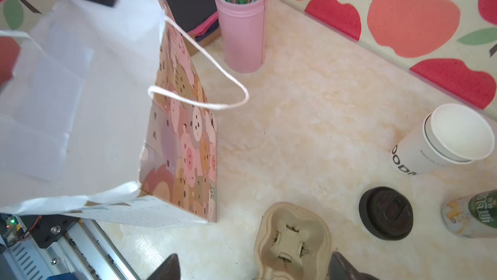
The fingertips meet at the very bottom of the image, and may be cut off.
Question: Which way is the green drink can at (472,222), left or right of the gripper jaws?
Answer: Right, that's it.

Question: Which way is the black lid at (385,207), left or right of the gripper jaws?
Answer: Right, that's it.

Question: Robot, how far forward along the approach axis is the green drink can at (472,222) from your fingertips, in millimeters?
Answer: 168 mm along the approach axis.

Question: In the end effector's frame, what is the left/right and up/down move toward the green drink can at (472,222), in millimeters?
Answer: You'd move 357 mm to the right and 151 mm down.

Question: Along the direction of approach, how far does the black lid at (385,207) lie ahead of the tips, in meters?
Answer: Something like 0.205 m.

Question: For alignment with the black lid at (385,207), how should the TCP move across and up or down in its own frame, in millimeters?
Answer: In the gripper frame, pointing the fingers straight at the black lid at (385,207) calls for a shift of 239 mm to the right and 154 mm down.

